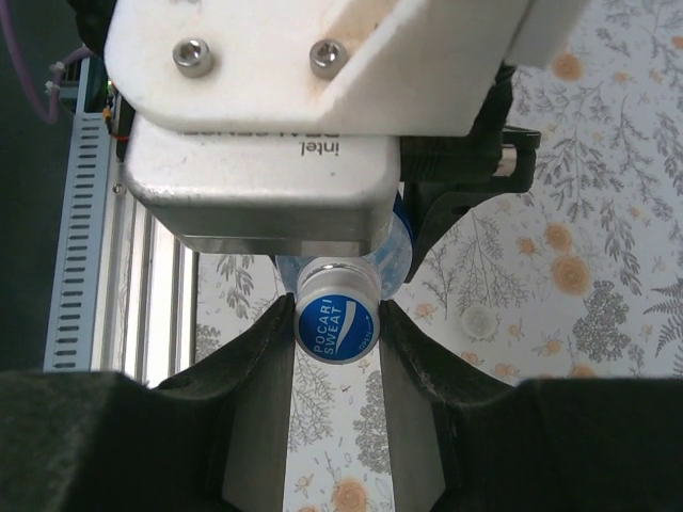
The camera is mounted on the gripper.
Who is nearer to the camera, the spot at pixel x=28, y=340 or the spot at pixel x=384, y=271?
the spot at pixel x=384, y=271

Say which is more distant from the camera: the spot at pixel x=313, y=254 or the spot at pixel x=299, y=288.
the spot at pixel x=299, y=288

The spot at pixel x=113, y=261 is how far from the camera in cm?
about 40.5 cm

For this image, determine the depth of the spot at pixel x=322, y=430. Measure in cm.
about 37.8 cm

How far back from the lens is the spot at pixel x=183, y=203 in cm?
about 6.3 cm

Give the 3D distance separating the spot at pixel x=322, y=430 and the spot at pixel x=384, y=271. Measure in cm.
about 25.8 cm

